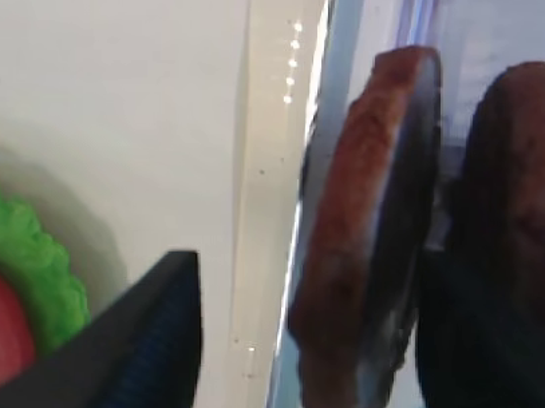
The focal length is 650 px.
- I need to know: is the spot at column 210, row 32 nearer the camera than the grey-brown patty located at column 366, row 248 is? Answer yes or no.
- no
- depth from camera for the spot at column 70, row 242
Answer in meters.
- 0.231m, roughly.
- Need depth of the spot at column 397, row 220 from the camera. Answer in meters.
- The spot at column 397, row 220 sits about 0.139m away.
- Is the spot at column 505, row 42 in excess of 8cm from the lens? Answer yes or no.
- yes
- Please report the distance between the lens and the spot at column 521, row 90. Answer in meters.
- Around 0.138m.
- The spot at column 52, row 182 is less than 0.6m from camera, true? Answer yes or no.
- yes
